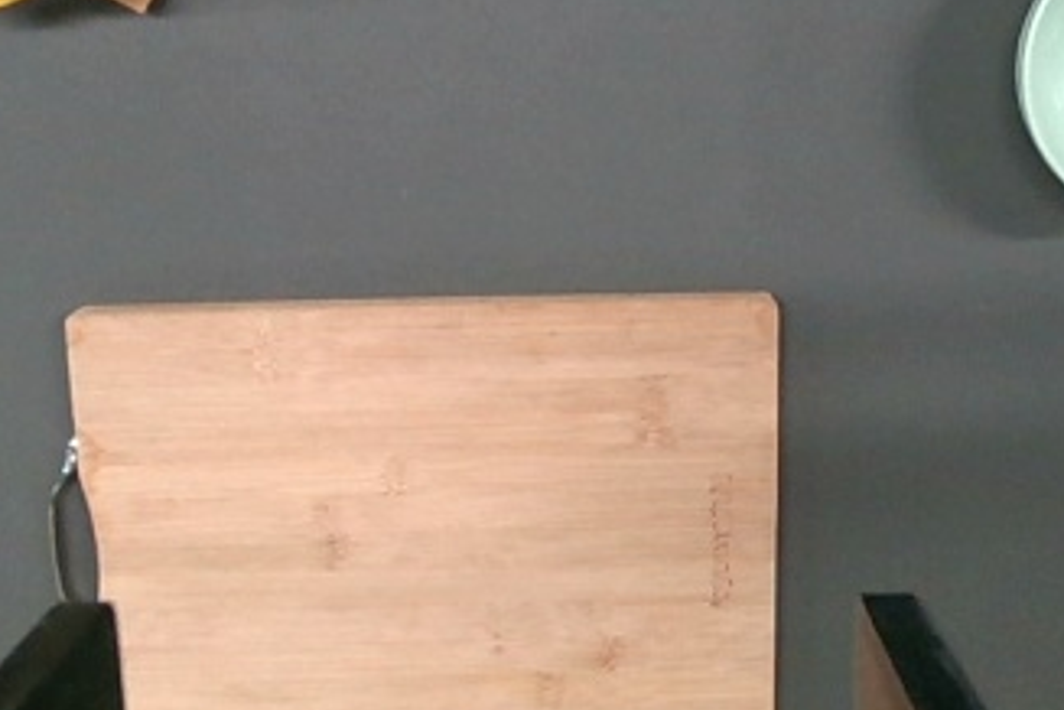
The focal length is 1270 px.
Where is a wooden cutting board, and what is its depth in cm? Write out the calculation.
Position in the image: (444, 532)
Edges: (99, 542), (775, 529)
Apparent size = √((775 - 99)² + (542 - 529)²) = 676 px
Physical size ≈ 32.5 cm
Distance from the camera = focal length × physical size / apparent size = 1270 × 32.5 / 676 = 61.1 cm
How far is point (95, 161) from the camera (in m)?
0.58
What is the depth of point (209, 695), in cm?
61.8
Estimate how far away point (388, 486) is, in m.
0.60
